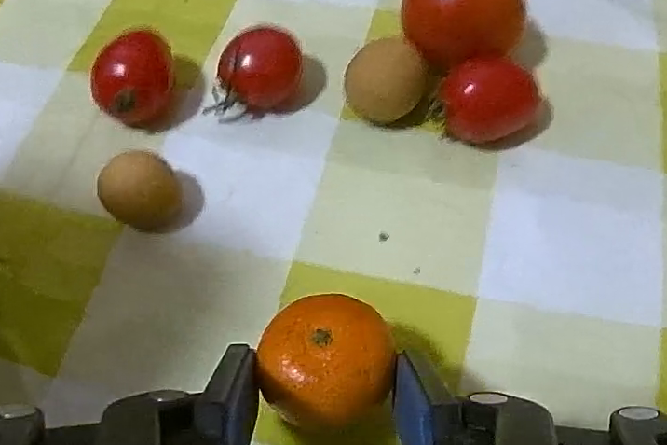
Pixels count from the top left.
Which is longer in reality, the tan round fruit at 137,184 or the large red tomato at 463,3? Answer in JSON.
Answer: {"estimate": "large red tomato"}
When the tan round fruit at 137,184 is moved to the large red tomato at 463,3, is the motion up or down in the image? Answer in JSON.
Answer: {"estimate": "up"}
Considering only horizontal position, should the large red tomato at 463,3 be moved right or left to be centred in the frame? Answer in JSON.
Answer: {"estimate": "left"}
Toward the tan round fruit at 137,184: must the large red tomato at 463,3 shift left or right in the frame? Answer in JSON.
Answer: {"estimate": "left"}
